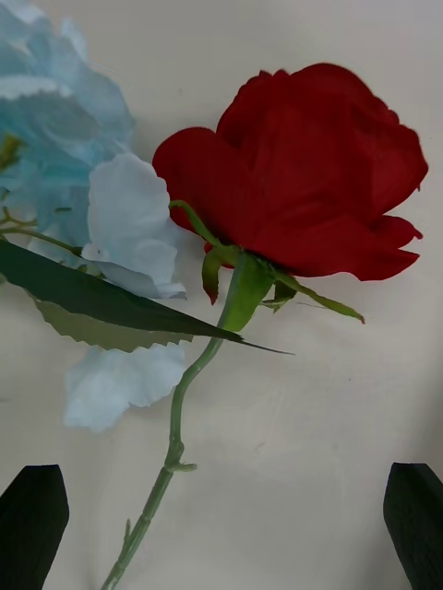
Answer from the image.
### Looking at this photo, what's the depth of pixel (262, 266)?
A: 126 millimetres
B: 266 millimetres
A

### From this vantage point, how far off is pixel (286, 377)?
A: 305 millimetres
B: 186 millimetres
B

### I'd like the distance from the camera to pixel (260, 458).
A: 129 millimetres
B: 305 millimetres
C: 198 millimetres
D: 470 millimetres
C

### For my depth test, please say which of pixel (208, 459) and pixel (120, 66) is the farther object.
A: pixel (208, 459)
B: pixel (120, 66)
A

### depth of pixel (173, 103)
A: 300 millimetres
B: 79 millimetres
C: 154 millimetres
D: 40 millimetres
C

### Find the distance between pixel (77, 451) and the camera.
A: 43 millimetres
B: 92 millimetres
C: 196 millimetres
C

